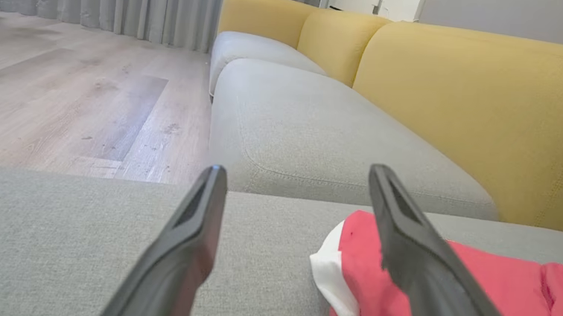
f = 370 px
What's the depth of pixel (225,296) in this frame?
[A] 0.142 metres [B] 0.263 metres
[B] 0.263 metres
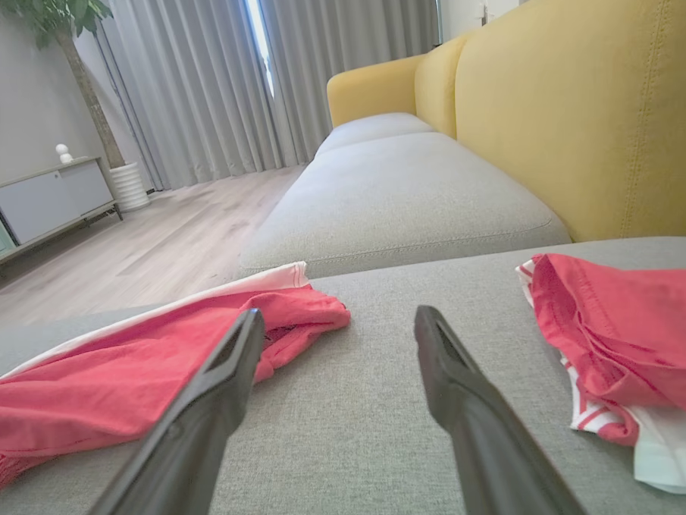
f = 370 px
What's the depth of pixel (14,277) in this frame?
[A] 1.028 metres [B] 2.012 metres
[B] 2.012 metres
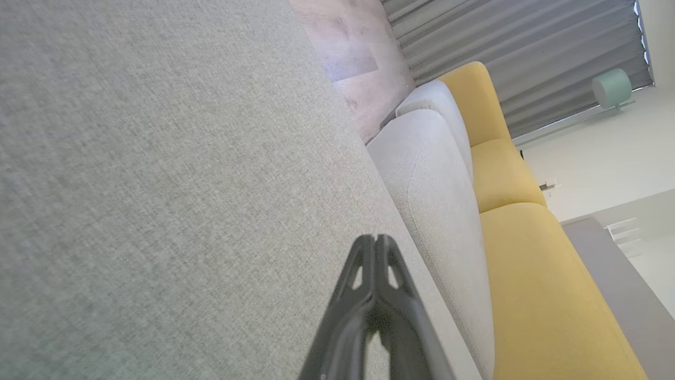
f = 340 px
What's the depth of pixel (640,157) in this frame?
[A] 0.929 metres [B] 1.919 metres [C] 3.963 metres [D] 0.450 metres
[B] 1.919 metres
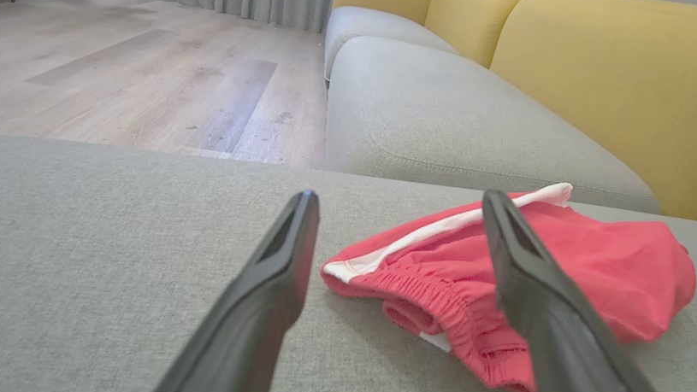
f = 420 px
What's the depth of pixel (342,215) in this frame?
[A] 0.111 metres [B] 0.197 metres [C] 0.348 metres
[C] 0.348 metres
